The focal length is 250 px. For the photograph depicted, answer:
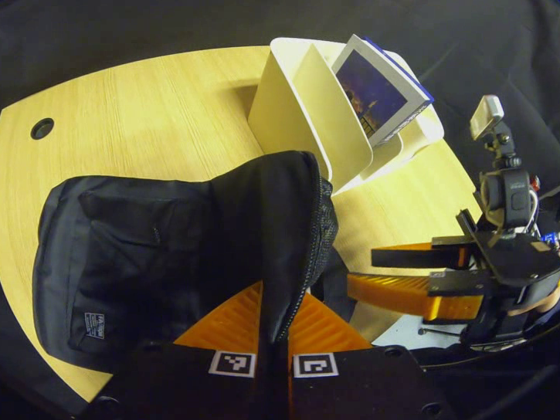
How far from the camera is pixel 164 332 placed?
22.7 centimetres

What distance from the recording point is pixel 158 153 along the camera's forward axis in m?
0.36

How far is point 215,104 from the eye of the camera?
1.396 ft

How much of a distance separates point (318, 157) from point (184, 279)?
0.23 metres

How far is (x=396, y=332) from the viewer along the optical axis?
5.029ft

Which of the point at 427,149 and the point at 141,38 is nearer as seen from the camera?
the point at 141,38

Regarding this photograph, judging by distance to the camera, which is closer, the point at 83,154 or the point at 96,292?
the point at 96,292

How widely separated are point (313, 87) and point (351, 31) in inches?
17.48

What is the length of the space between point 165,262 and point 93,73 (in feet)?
1.61

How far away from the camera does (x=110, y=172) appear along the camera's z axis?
322 mm

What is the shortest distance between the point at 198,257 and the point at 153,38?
19.41 inches

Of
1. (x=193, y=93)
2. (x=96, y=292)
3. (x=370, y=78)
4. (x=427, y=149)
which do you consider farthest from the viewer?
(x=427, y=149)

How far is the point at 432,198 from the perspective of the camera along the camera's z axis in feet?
1.85

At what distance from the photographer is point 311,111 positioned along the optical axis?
1.243 feet

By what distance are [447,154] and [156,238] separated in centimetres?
86.1

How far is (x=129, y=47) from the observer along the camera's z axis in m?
0.33

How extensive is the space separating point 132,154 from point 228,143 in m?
0.17

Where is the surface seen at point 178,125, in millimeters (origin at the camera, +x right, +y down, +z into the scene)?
(-180, -168, 389)

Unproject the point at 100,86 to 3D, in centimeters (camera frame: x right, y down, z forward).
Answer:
(-37.3, -28.3, 35.0)

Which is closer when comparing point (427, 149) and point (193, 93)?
point (193, 93)

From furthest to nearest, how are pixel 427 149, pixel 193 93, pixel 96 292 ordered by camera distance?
pixel 427 149, pixel 193 93, pixel 96 292

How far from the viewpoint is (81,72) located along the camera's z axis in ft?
1.02

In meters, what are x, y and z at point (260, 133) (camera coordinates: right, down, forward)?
(-0.033, -0.150, 0.406)
